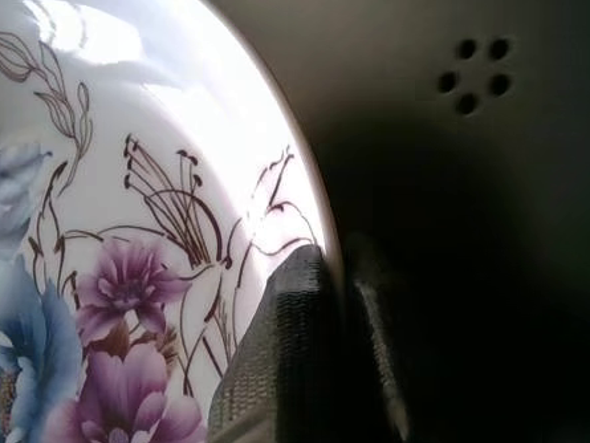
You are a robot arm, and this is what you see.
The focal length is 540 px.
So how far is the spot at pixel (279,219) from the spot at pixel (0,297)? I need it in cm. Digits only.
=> 9.8
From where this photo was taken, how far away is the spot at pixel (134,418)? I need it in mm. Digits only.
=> 124
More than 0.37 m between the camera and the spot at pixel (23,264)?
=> no
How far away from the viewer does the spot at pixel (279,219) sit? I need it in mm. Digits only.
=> 104
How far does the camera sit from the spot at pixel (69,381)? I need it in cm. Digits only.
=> 13.5
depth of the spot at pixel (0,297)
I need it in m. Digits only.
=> 0.153
